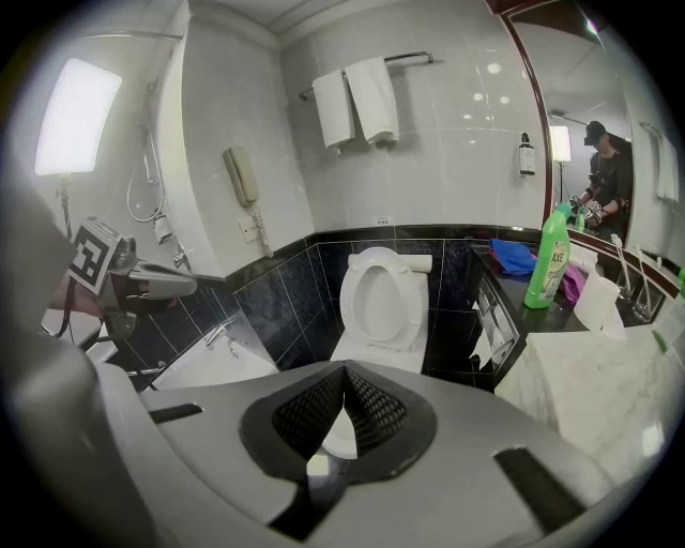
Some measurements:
<question>What distance separates point (229, 168) from the camera? Give it in mm. Reply in plain English.</question>
<answer>Close to 431 millimetres.</answer>
<question>From where the camera stands, is point (316, 412) or point (424, 158) closer? Reply in plain English.</question>
<answer>Looks like point (316, 412).</answer>
<question>Which one is more in the foreground, point (429, 301) or point (470, 215)? Reply in plain English.</question>
<answer>Point (470, 215) is closest.</answer>
